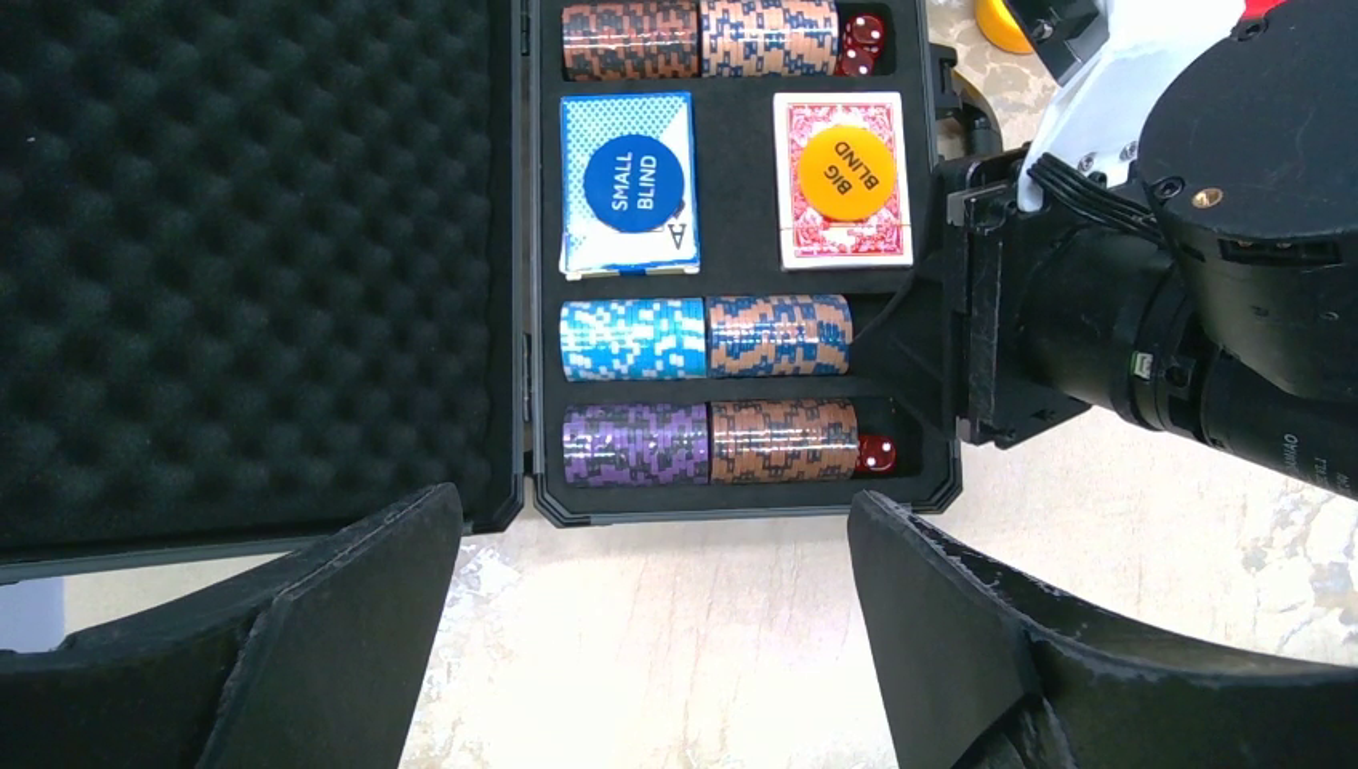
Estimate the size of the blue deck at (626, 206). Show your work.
True size ~ 9.0 cm
Edges: (622, 97), (630, 273)
Size in pixels = sqrt((630 - 622)**2 + (273 - 97)**2) = 176 px
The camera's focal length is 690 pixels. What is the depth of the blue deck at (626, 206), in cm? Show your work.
Depth = focal length * true size / size in pixels = 690 * 9.0 / 176 = 35.3 cm
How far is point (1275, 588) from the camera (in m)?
0.390
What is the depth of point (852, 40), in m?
0.365
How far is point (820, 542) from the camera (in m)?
0.385
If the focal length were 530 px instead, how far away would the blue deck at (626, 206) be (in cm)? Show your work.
Depth = focal length * true size / size in pixels = 530 * 9.0 / 176 = 27.1 cm
